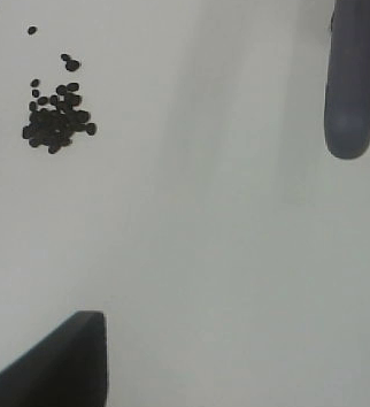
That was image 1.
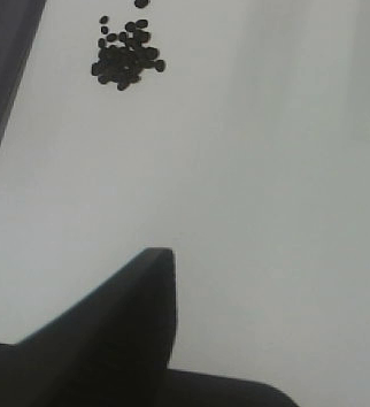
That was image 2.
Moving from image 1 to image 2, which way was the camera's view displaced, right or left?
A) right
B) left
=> B
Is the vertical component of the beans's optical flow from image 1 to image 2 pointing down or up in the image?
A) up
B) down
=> A
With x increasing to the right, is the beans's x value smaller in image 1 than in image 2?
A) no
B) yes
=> B
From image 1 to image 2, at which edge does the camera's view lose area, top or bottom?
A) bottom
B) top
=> B
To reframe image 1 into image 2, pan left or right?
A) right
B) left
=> B
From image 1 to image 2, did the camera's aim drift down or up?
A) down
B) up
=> A
